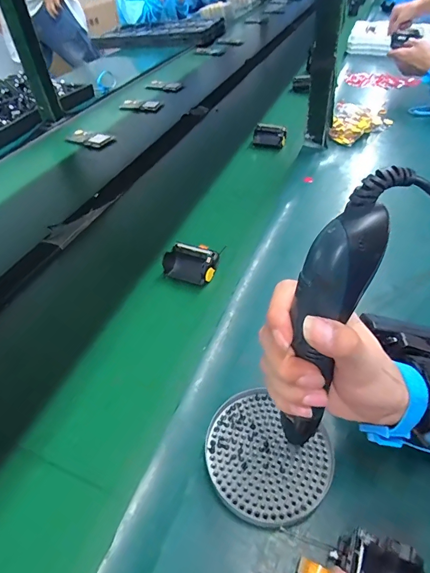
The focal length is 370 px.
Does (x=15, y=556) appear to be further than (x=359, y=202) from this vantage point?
Yes

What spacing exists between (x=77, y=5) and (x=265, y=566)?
2.593m

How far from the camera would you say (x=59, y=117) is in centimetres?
96.7

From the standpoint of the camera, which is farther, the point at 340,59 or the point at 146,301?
the point at 340,59

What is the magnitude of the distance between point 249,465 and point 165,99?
3.424 ft

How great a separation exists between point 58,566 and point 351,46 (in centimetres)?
157.7

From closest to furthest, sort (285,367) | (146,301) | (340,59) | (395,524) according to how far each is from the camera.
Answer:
(285,367) → (395,524) → (146,301) → (340,59)

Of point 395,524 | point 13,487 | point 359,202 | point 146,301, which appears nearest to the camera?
point 359,202

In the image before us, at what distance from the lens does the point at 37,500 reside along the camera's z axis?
1.151 ft

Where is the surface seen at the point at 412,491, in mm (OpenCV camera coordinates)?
(175, 181, 333)

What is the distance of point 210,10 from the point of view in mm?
1935

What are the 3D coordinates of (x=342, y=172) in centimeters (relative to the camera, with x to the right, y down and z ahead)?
(25.7, -22.9, 72.7)

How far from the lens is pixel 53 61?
89.19 inches

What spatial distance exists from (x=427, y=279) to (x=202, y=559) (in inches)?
15.65

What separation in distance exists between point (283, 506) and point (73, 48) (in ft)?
8.670

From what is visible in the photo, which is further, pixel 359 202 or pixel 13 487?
pixel 13 487

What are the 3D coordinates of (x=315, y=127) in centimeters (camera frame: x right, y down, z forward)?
(20.9, -32.9, 74.6)

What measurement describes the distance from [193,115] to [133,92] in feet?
1.215

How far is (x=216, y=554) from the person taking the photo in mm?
307

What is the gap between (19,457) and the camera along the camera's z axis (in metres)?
0.381

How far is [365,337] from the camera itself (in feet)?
0.903

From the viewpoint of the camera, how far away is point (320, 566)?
286 millimetres

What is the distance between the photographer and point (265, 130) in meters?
0.817
